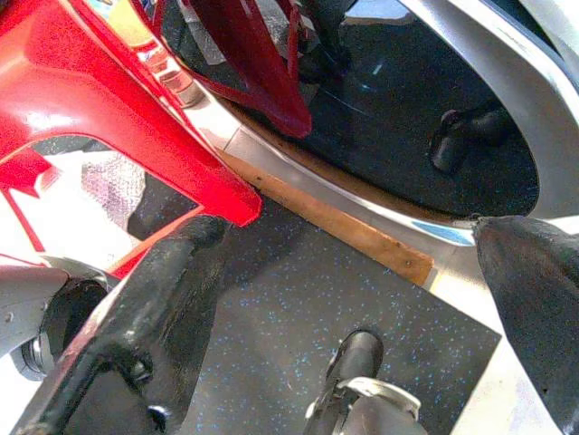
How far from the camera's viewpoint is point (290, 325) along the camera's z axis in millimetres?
617

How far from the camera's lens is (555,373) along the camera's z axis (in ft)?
0.230

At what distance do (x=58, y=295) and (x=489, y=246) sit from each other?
30.5 centimetres

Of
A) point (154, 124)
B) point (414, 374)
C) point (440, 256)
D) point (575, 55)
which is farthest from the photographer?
point (440, 256)

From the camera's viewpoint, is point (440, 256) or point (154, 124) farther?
point (440, 256)

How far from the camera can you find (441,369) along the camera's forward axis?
588mm

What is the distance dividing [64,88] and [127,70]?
0.063 m

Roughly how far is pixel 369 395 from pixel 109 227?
60.2 cm

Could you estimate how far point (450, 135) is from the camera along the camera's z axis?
546 millimetres

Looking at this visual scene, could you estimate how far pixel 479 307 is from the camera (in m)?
0.736

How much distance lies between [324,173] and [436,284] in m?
0.362

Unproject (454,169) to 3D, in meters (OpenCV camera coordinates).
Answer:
(0.249, -0.068, 0.547)

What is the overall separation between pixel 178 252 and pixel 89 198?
2.430ft

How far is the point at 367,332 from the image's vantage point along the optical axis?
60.3 cm

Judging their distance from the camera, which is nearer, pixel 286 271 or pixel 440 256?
pixel 286 271

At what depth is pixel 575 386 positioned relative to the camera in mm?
67

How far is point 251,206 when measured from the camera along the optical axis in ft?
2.059

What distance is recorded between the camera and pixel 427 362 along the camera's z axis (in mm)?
590

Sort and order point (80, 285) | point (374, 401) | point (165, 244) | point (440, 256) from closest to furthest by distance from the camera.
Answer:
point (165, 244) < point (374, 401) < point (80, 285) < point (440, 256)

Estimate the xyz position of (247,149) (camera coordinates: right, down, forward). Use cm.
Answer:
(-10.4, -15.3, 87.0)

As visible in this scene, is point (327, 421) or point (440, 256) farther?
point (440, 256)

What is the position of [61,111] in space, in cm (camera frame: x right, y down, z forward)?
(-18.6, -8.3, 29.1)

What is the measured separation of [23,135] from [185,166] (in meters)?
0.176
